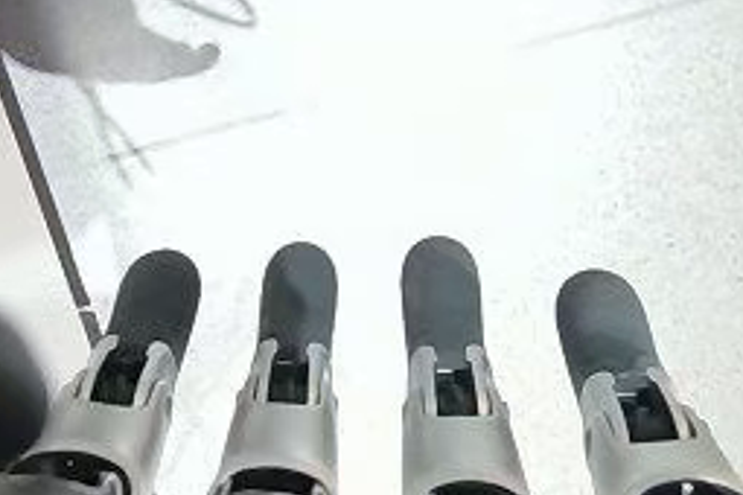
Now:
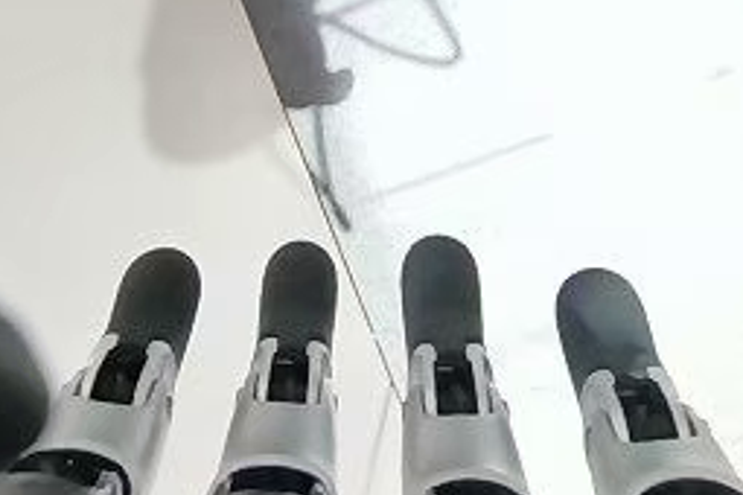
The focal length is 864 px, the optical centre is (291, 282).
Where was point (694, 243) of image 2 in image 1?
[405, 229]
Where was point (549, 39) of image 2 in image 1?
[279, 18]
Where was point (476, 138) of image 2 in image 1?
[205, 110]
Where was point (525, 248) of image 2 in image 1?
[250, 226]
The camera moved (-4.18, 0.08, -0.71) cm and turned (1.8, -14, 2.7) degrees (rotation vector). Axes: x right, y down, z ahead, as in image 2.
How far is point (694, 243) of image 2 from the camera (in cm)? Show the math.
Same point in image 1: (405, 229)
Lens distortion: small
With the camera's turn undone = (405, 229) rotated by (-1.8, 14, -2.7) degrees = (629, 243)
Shift in x = 629 - 694 = -65 px
Pixels from centre = 629 - 291 = 338 px
Depth = (focal length · move right - pixels from centre · move ahead) / shift = (864 · (-4.18) - 338 · (-0.71)) / (-65) = (-3611.52 - (-239.98)) / (-65) = -3371.54 / (-65) = 51.9 cm
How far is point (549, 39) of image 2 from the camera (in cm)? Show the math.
Same point in image 1: (279, 18)
Lens distortion: small
With the camera's turn undone = (279, 18) rotated by (-1.8, 14, -2.7) degrees = (481, 37)
Shift in x = 481 - 549 = -68 px
Pixels from centre = 481 - 291 = 190 px
Depth = (focal length · move right - pixels from centre · move ahead) / shift = (864 · (-4.18) - 190 · (-0.71)) / (-68) = (-3611.52 - (-134.9)) / (-68) = -3476.62 / (-68) = 51.1 cm
